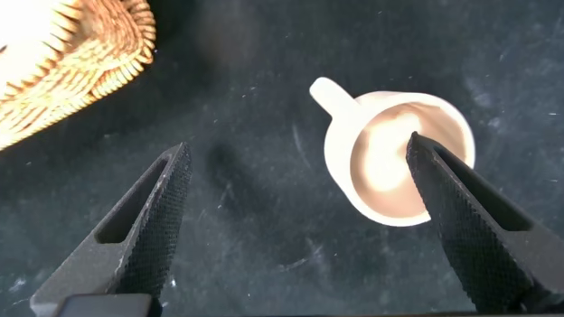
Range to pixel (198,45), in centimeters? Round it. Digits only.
13
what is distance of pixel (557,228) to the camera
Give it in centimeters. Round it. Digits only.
17
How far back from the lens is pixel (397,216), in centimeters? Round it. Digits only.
12
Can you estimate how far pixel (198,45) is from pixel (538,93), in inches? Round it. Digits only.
7
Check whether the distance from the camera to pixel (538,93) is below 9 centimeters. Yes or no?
no
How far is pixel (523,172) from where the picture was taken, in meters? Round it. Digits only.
0.16
